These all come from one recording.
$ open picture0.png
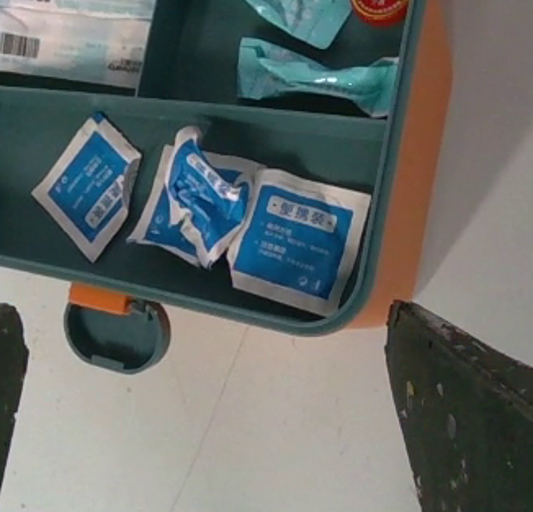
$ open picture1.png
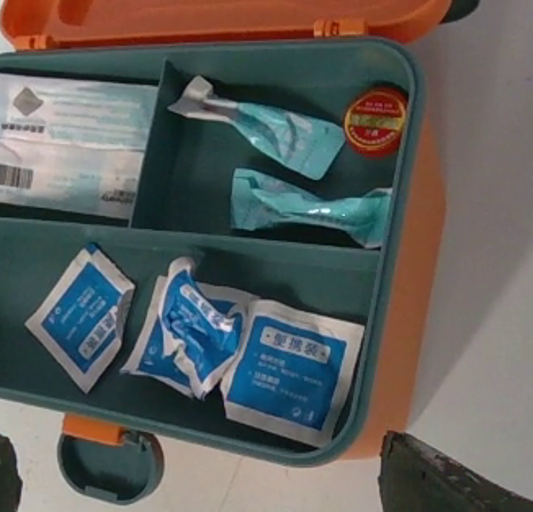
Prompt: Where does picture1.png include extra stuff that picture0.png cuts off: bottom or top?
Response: top

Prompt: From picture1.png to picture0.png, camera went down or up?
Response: down

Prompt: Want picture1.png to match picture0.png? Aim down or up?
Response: down

